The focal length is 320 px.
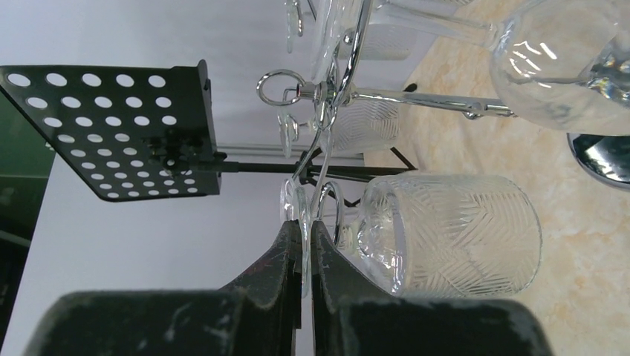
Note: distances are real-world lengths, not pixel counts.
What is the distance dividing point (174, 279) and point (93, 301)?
0.938 metres

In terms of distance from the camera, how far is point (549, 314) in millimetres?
398

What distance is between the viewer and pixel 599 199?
0.346 m

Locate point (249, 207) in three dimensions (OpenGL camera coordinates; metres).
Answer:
(-0.200, -0.083, -0.977)

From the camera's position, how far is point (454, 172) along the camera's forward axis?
59.2 centimetres

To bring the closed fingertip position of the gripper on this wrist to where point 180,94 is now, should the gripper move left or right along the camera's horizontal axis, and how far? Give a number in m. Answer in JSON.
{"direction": "left", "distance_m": 0.205}

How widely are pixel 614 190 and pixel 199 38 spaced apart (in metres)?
0.688

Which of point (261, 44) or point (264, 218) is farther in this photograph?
point (264, 218)

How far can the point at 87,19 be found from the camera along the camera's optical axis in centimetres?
57.5

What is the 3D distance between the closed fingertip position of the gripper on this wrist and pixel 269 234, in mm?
832

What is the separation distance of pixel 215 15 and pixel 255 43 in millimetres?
95

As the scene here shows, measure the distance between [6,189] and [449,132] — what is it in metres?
2.170

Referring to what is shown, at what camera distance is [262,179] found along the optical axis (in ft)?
3.336

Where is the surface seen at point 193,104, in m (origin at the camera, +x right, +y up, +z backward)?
(-0.197, 0.123, -0.517)

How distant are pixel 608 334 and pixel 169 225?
3.031 ft

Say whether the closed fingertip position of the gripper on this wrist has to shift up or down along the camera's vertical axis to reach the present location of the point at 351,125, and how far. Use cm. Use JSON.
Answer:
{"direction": "up", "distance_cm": 7.5}

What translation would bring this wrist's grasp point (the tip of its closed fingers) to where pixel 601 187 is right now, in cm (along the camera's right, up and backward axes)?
(31.4, 1.3, -19.5)

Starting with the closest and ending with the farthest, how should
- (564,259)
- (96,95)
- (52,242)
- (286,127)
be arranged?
(286,127) < (564,259) < (96,95) < (52,242)

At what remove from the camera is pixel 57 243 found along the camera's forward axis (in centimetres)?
83.6

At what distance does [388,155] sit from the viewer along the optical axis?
2.863ft

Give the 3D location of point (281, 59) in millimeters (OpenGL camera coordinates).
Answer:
(-75, 265, -703)

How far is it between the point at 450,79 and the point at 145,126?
0.560 meters

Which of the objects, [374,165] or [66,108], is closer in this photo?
[66,108]

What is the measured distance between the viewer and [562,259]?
1.257 ft

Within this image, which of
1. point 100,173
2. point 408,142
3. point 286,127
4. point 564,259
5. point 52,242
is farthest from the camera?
point 52,242

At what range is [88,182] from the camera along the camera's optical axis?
65.6 cm

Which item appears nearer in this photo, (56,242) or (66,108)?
(66,108)
